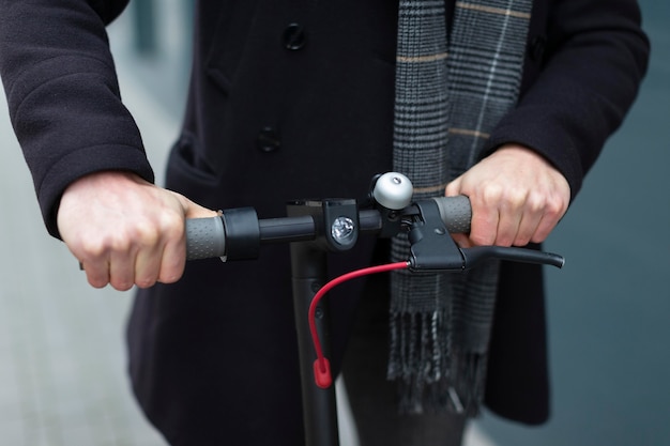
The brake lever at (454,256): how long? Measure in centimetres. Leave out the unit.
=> 13.5
